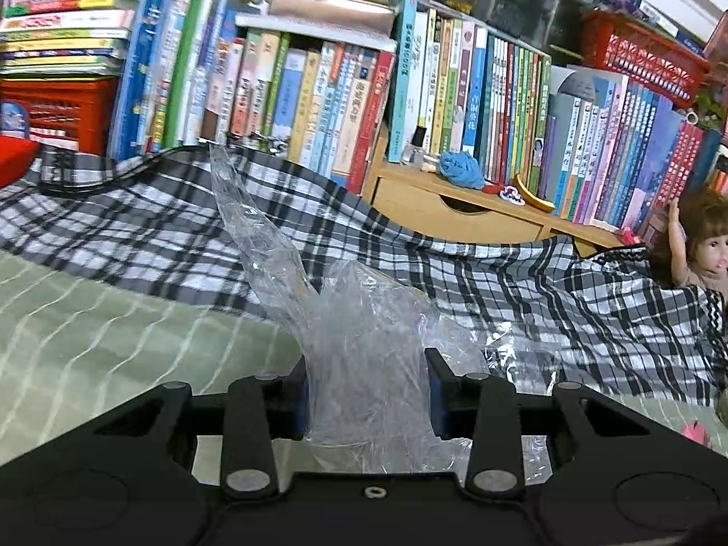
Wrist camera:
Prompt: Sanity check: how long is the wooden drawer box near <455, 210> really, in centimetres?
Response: 21.2

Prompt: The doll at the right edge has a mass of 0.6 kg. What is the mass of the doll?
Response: The doll has a mass of 0.6 kg.

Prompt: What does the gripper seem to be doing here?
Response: It seems to be picking up or moving a crumpled piece of clear plastic.

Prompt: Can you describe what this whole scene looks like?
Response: A black gripper holds a crumpled piece of clear plastic above a pale green striped cover. Behind it lies a black-and-white plaid cloth, with rows of colorful books, red baskets and a wooden drawer unit at the back. A brown-haired doll sits at the right edge.

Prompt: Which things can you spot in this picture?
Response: I can spot a black gripper, clear plastic, a green striped cover, a black-and-white plaid cloth, books, red baskets, a wooden drawer unit, a ball of blue yarn-like material and a doll.

